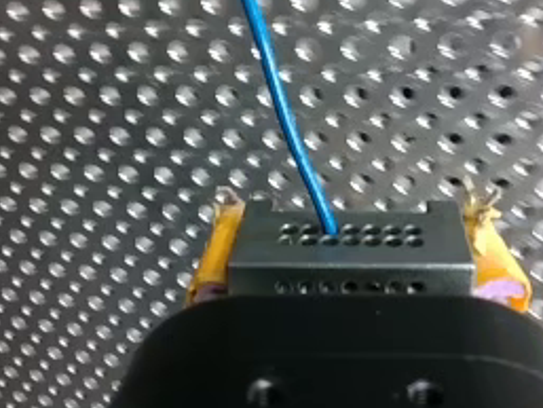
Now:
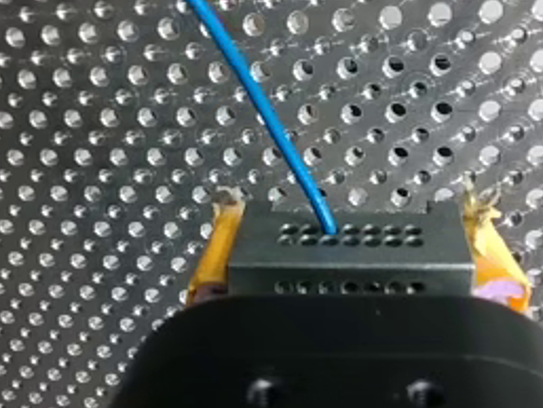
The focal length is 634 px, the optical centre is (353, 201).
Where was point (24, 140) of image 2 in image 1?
[26, 117]
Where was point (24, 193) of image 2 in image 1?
[26, 170]
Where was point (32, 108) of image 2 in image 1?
[34, 85]
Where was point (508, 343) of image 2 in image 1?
on the gripper
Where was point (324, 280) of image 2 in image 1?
on the gripper
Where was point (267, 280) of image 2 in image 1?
on the gripper
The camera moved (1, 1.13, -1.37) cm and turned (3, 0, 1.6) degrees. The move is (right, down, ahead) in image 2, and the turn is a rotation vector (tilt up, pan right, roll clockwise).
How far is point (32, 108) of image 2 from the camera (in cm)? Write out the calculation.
In image 1: (34, 85)
Lens distortion: small
Without the rotation = (34, 85) rotated by (-3, 0, -1.6) degrees = (34, 128)
Parallax in y = 128 - 108 = 20 px
Pixels from centre = 128 - 201 = -73 px
Depth = (focal length * move down - pixels from centre * move ahead) / parallax = (634 * 1.13 - (-73) * (-1.37)) / 20 = (716.42 - 100.01) / 20 = 616.41 / 20 = 30.8 cm
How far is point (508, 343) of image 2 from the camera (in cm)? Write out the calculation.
In image 1: it moves with the camera, so can't triangulate
Depth: about 8.2 cm
